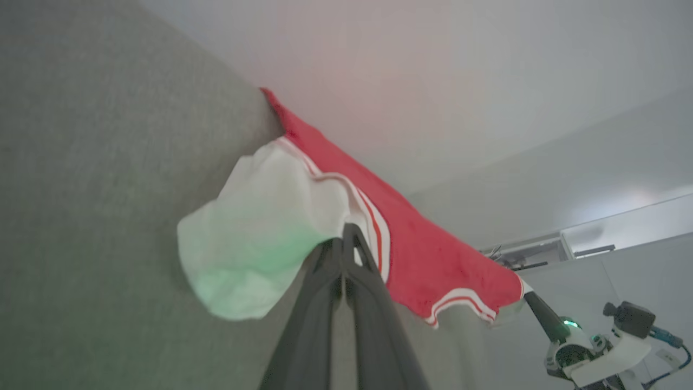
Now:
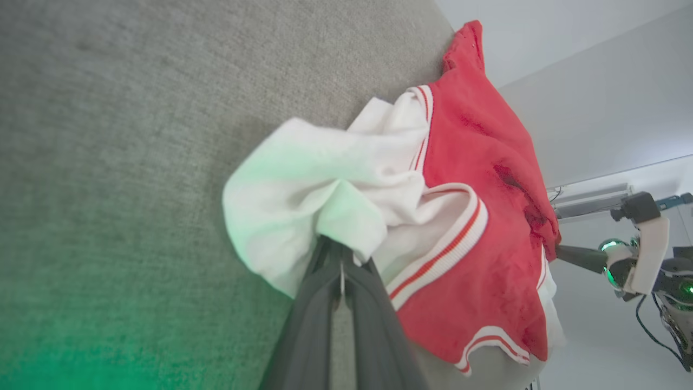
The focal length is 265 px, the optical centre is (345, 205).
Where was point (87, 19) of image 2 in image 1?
out of view
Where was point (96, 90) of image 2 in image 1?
out of view
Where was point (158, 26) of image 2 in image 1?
out of view
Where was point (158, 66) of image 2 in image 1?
out of view
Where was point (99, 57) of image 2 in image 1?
out of view
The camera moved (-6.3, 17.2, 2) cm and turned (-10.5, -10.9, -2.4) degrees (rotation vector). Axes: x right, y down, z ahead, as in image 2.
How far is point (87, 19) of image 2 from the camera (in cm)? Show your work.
In image 1: out of view, so can't triangulate
Estimated depth ≈ 6.1 cm
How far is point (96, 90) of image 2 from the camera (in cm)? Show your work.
In image 1: out of view, so can't triangulate
Estimated depth ≈ 6.1 cm
